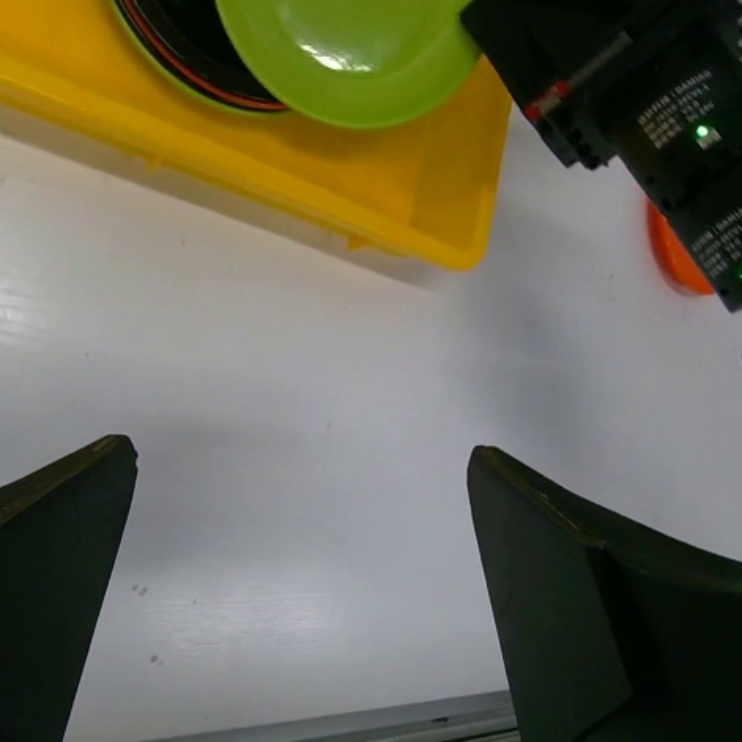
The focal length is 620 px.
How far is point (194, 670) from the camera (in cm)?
34.3
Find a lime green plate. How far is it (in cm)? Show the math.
Position in the image: (359, 63)
Edge pixels: (246, 64), (474, 64)
Apparent size = 474 - 246 = 228 px
Real size ≈ 11.8 cm
Distance from the camera = focal length · real size / apparent size = 620 · 11.8 / 228 = 32.1 cm
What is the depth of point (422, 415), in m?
0.42
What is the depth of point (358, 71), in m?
0.32
